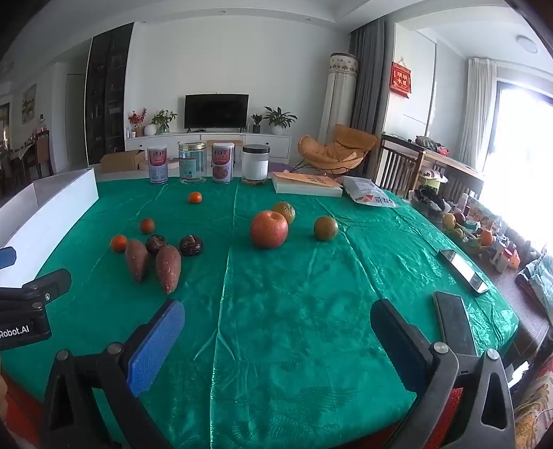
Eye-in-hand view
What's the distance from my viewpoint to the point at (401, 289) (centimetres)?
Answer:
31.7 centimetres
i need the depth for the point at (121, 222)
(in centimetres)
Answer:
40.4 centimetres
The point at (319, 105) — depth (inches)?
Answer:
107.4 inches
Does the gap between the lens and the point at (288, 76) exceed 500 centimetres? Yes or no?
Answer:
no
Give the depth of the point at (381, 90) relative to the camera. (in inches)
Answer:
80.3 inches
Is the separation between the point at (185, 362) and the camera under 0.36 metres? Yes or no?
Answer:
yes
